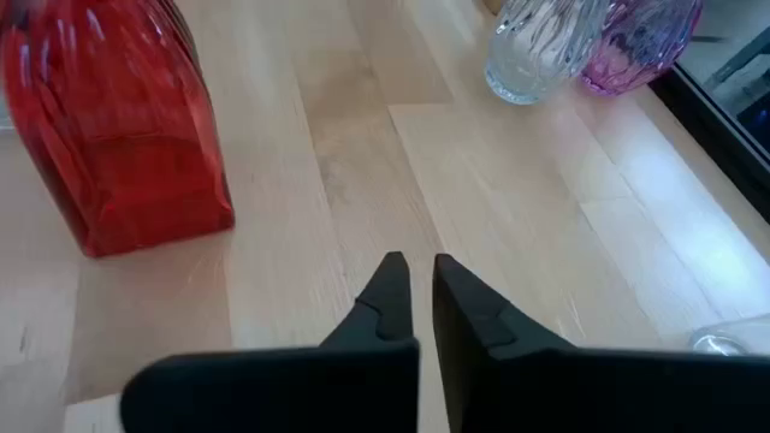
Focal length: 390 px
Q1. Suppose the red vase at pixel (x=111, y=104) is centered in the frame; which way should the camera turn to center the small vase at pixel (x=549, y=29) instead, right or left?
A1. Right.

Q2. Which side should I shove the small vase at pixel (x=549, y=29) from, left or right, so it slides out of the frame across the closer side edge?
A2. Left.

Q3. In 'the small vase at pixel (x=549, y=29) is ___ the camera than the red vase at pixel (x=111, y=104)', which phrase, farther from or closer to, would make the sentence right?
A3. Farther from.

